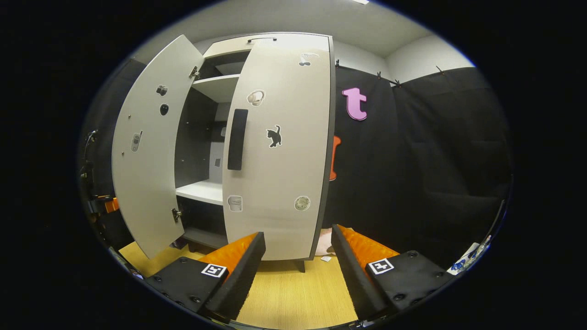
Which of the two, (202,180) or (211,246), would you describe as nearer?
(211,246)

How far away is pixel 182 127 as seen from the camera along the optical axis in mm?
406

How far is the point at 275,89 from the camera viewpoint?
34.7 cm

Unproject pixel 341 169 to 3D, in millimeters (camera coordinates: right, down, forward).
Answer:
(291, 4, 894)

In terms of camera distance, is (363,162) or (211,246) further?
(363,162)

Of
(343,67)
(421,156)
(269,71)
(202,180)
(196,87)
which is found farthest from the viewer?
(343,67)

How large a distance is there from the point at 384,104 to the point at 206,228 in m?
1.451

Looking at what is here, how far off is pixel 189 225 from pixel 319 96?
0.734m

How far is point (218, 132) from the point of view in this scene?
666mm

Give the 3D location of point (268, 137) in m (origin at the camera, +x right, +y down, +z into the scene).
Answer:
(-0.066, -0.090, 0.357)

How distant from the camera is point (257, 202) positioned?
374mm

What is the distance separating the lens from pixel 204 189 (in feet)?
1.585

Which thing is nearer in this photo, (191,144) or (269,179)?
(269,179)

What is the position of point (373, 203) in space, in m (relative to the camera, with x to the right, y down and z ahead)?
(0.568, 0.289, 0.930)

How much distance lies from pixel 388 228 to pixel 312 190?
0.978m

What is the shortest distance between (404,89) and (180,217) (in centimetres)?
176.1

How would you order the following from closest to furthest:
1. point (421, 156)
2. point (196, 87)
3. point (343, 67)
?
point (196, 87) < point (421, 156) < point (343, 67)

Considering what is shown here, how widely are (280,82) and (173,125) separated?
0.377 metres

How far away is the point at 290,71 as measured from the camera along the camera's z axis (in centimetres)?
34.7

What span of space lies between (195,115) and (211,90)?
0.141m

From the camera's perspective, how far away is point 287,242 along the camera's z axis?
1.312 feet

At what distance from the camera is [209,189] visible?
49.3 cm

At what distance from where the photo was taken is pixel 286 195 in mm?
382
